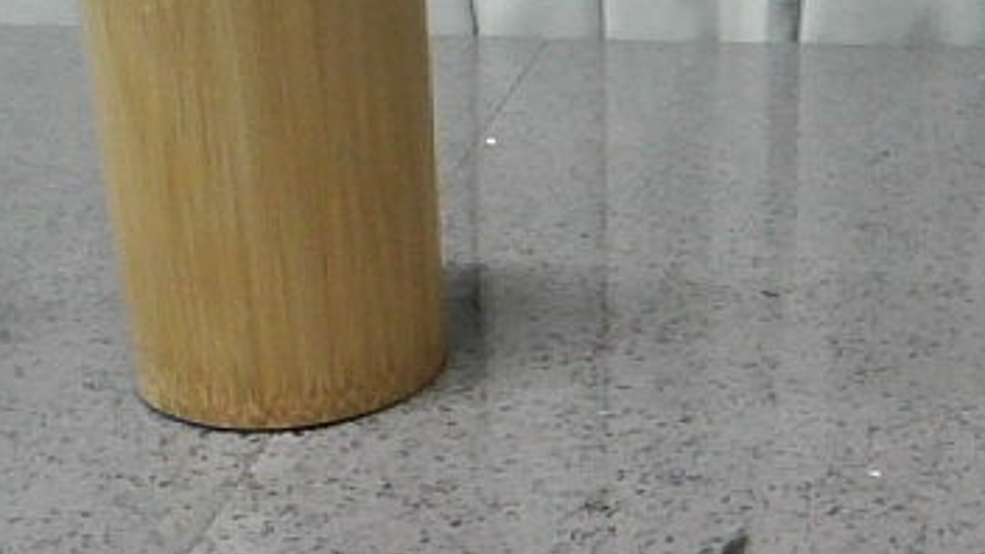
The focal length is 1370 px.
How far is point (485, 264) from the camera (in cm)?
45.0
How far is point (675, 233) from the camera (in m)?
0.478
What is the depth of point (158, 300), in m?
0.335
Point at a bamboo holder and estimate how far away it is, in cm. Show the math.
Position in the image: (270, 141)
Edges: (102, 154), (435, 116)
Apparent size = sqrt((435 - 102)^2 + (154 - 116)^2) = 335 px
Actual size: about 7.9 cm
Distance = focal length * actual size / apparent size = 1370 * 7.9 / 335 = 32.3 cm
